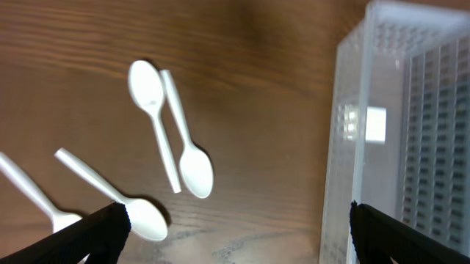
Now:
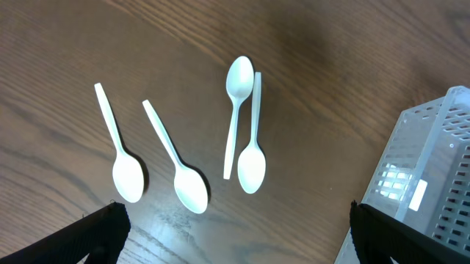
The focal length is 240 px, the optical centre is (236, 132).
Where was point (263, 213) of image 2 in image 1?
[229, 209]
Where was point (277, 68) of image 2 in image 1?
[182, 57]
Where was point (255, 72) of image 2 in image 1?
[161, 71]
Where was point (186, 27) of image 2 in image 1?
[66, 54]
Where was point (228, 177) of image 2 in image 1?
[179, 190]
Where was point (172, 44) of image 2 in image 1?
[60, 78]
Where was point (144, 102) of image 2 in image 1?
[58, 152]
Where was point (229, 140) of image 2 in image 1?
[163, 152]
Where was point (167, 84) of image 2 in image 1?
[73, 124]
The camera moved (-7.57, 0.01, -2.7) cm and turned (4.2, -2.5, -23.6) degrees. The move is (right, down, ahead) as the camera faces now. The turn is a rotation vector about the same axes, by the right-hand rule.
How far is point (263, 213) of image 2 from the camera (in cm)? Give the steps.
In image 1: (229, 209)
Lens distortion: small
With the camera's turn undone = (229, 209) rotated by (-4.2, 2.5, 23.6) degrees = (205, 221)
Shift in x = 205 - 263 = -58 px
Pixels from centre = 205 - 236 = -31 px
Depth = (focal length * move right - pixels from centre * move ahead) / shift = (240 * (-7.57) - (-31) * (-2.7)) / (-58) = (-1816.8 - 83.7) / (-58) = -1900.5 / (-58) = 32.8 cm
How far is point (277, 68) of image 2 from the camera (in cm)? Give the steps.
In image 1: (182, 57)
Lens distortion: small
With the camera's turn undone = (182, 57) rotated by (-4.2, 2.5, 23.6) degrees = (224, 63)
Shift in x = 224 - 277 = -53 px
Pixels from centre = 224 - 236 = -12 px
Depth = (focal length * move right - pixels from centre * move ahead) / shift = (240 * (-7.57) - (-12) * (-2.7)) / (-53) = (-1816.8 - 32.4) / (-53) = -1849.2 / (-53) = 34.9 cm
